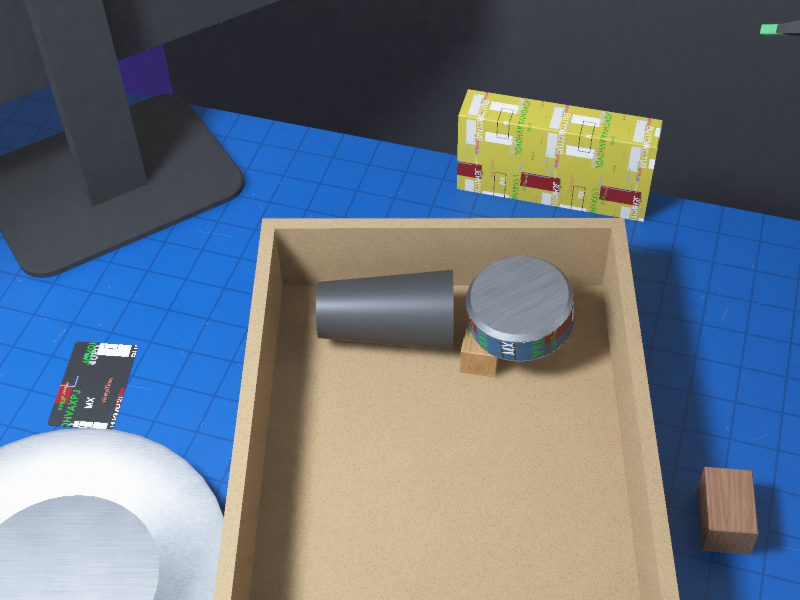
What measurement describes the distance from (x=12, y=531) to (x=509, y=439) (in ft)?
1.252

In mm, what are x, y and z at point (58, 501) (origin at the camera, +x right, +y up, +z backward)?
(-259, -153, -908)

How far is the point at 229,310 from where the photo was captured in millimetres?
1033

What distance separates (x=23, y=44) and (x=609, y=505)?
59.8 centimetres

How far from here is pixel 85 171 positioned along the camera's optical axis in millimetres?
1073

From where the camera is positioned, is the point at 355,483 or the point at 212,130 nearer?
the point at 355,483

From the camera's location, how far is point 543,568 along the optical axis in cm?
86.5

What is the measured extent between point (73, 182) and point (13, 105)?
0.496 ft

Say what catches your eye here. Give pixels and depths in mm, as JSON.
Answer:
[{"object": "block", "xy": [727, 510], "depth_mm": 860}, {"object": "can", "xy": [520, 308], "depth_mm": 936}]

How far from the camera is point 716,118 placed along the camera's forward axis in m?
1.462

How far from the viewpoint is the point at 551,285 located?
0.945 meters

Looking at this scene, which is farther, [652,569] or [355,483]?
[355,483]

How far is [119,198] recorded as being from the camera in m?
1.111

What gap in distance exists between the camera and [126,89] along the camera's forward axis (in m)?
2.231

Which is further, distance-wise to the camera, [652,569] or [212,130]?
[212,130]

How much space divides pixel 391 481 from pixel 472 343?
13.1 centimetres

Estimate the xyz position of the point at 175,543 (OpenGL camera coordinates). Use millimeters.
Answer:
(-164, -178, -878)

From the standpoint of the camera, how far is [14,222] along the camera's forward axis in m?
1.094
